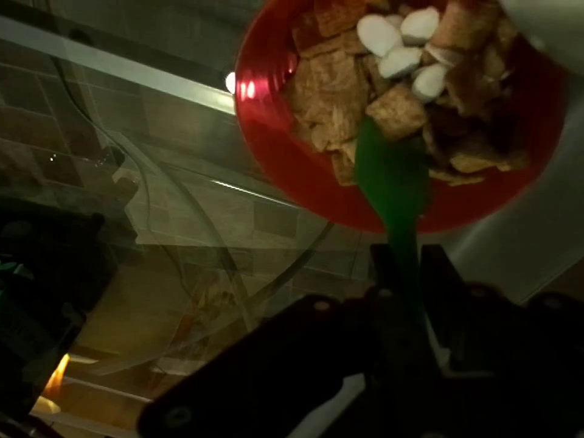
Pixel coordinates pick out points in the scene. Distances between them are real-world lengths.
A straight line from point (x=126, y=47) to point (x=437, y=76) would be 18 centimeters long.
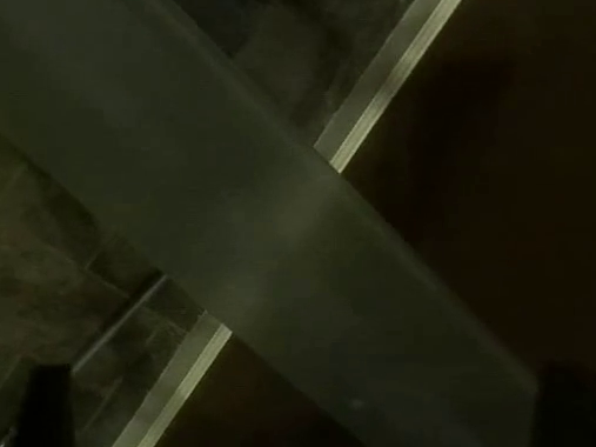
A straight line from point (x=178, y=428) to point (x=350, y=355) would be 80 centimeters long.
